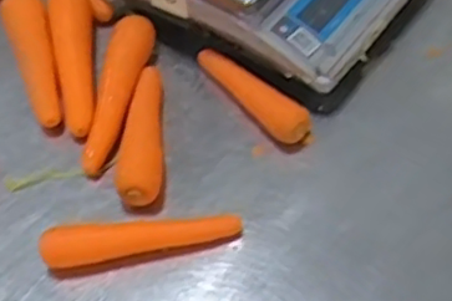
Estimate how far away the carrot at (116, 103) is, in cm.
76.7
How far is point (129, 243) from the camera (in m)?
0.648
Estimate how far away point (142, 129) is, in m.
0.722
